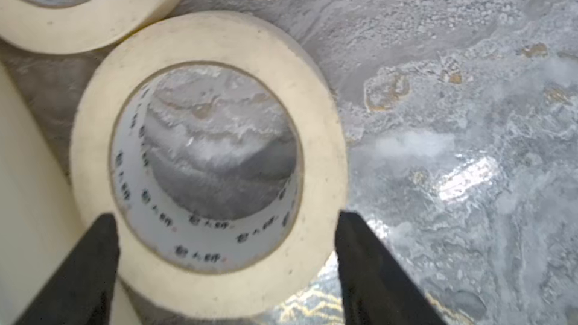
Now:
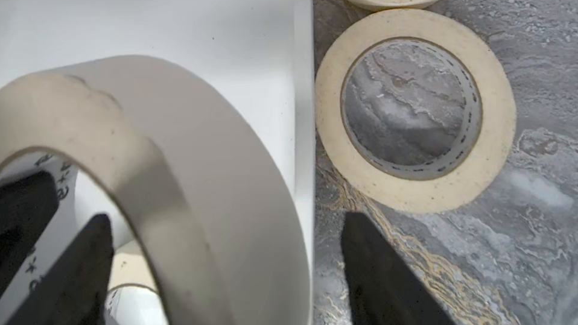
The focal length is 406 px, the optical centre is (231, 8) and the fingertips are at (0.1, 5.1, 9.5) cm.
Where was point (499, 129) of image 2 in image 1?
[321, 130]
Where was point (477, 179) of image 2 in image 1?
[328, 214]
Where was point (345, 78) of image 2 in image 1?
[112, 172]
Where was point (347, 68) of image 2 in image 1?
[109, 157]
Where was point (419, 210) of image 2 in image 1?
[283, 299]
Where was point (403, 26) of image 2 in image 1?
[143, 61]
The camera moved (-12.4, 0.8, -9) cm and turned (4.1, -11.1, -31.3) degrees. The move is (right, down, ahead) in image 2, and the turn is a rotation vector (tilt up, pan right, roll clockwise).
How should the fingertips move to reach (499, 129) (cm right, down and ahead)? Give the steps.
Match in image 1: (321, 130)
Lens distortion: small
Corrected for the turn = (321, 130) rotated by (-4.1, 11.1, 31.3) degrees = (315, 221)
Disparity in x = 315 − 499 = -184 px
Pixels from centre = 315 − 231 = 84 px
Depth = (focal length × move right − pixels from centre × move ahead) ÷ disparity = (406 × (-12.4) − 84 × (-9)) ÷ (-184) = (-5034.4 − (-756)) ÷ (-184) = -4278.4 ÷ (-184) = 23.3 cm
Right of the camera ≈ 15.5 cm
Down from the camera ≈ 6.5 cm
From the fingertips = (right, down, depth) − fingertips = (15.5, 6.5, 23.3) − (0.1, 5.1, 9.5) = (15.4, 1.4, 13.8) cm
Between the fingers? no
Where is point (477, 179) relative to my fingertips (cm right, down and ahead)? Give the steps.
Match in image 1: (328, 214)
Lens distortion: small
Corrected for the turn = (328, 214) rotated by (-4.1, 11.1, 31.3) degrees = (274, 304)
Disparity in x = 274 − 477 = -203 px
Pixels from centre = 274 − 231 = 43 px
Depth = (focal length × move right − pixels from centre × move ahead) ÷ disparity = (406 × (-12.4) − 43 × (-9)) ÷ (-203) = (-5034.4 − (-387)) ÷ (-203) = -4647.4 ÷ (-203) = 22.9 cm
Right of the camera ≈ 14.0 cm
Down from the camera ≈ 9.1 cm
From the fingertips = (right, down, depth) − fingertips = (14.0, 9.1, 22.9) − (0.1, 5.1, 9.5) = (13.9, 4.0, 13.4) cm
Between the fingers? no
